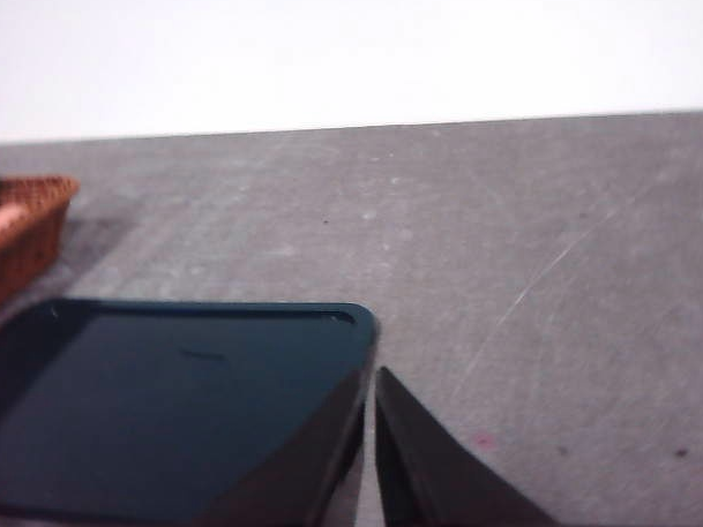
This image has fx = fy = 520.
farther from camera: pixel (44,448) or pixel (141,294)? pixel (141,294)
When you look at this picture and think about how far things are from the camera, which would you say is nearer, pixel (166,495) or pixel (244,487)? pixel (244,487)
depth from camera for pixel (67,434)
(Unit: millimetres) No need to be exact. 291
